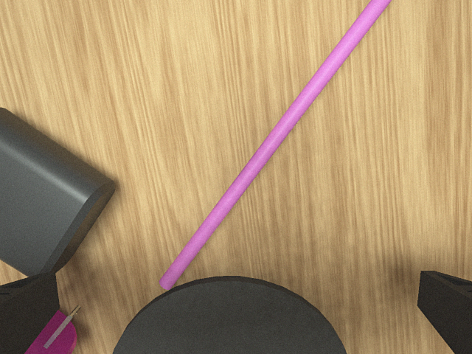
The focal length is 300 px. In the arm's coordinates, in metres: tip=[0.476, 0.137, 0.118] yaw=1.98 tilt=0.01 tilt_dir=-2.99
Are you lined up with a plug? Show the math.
Plug: pixel (44, 198)
Going straight down, the gripper lands at: (237, 253)
Offset right in the picture ~ -0.057 m
Offset up in the picture ~ 0.027 m
Picture right, in the arm's axes = (cos(yaw), sin(yaw)) = (cos(1.98), sin(1.98)) = (-0.398, 0.917)
Picture up, in the arm's axes = (-sin(yaw), cos(yaw)) = (-0.917, -0.398)
Move = offset right * picture right + offset up * picture up = -0.057 * (-0.398, 0.917) + 0.027 * (-0.917, -0.398) = (-0.002, -0.063) m
Target = tip + move = (0.476, 0.137) + (-0.002, -0.063) = (0.474, 0.074) m
Distance to move = sqrt((-0.002)**2 + (-0.063)**2) = 0.063 m
Lined up (within 0.02 m)? 0.063 >= 0.02, so no
